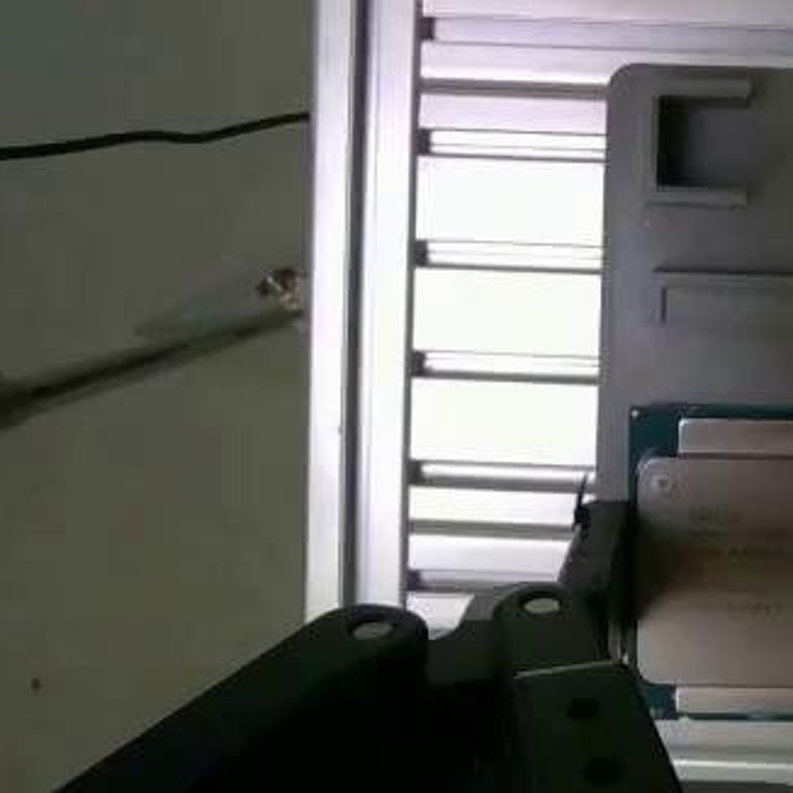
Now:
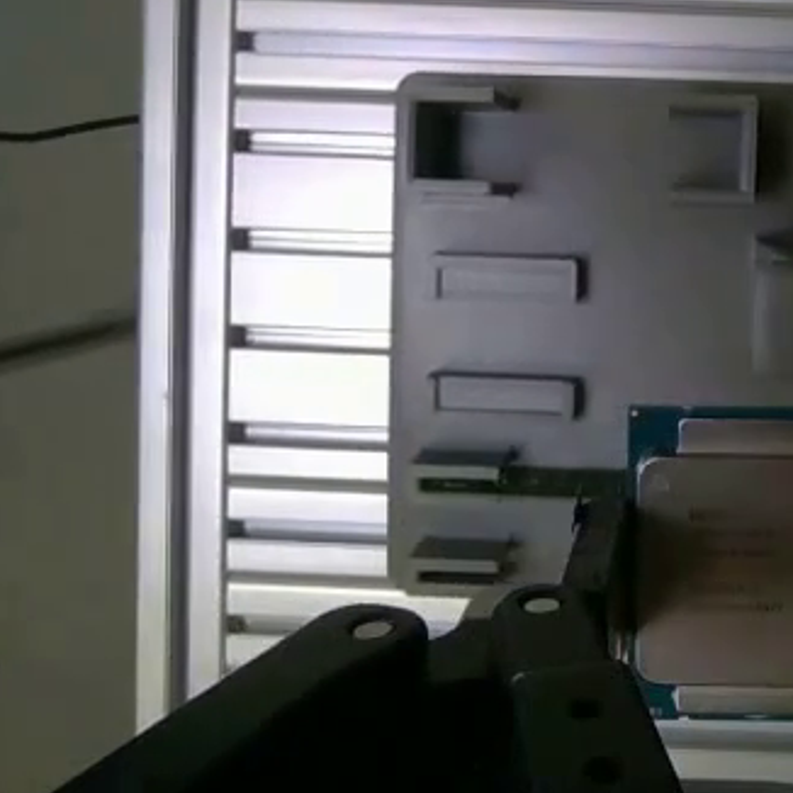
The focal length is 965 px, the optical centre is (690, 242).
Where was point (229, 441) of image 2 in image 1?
[410, 481]
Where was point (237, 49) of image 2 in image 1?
[421, 38]
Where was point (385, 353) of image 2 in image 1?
[591, 383]
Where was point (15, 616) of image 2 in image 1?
[55, 637]
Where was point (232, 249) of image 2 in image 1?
[414, 265]
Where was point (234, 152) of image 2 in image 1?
[418, 154]
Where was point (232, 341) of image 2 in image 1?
[412, 369]
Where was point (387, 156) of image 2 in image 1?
[596, 159]
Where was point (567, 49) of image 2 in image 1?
out of view
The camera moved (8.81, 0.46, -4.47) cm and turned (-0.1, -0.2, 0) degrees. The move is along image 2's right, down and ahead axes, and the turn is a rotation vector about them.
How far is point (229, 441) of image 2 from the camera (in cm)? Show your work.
Match in image 1: (410, 481)
Lens distortion: small
With the camera's turn undone = (410, 481) rotated by (0.1, 0.2, 0) degrees = (414, 479)
Parallax in x = 414 - 229 = 185 px
Pixels from centre = 414 - 690 = -276 px
Depth = (focal length * move right - pixels from centre * move ahead) / parallax = (965 * 8.81 - (-276) * (-4.47)) / 185 = (8501.65 - 1233.72) / 185 = 7267.93 / 185 = 39.3 cm
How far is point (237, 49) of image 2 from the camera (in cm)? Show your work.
Match in image 1: (421, 38)
Lens distortion: small
With the camera's turn undone = (421, 38) rotated by (0.1, 0.2, 0) degrees = (425, 36)
Parallax in x = 425 - 237 = 188 px
Pixels from centre = 425 - 690 = -265 px
Depth = (focal length * move right - pixels from centre * move ahead) / parallax = (965 * 8.81 - (-265) * (-4.47)) / 188 = (8501.65 - 1184.55) / 188 = 7317.1 / 188 = 38.9 cm
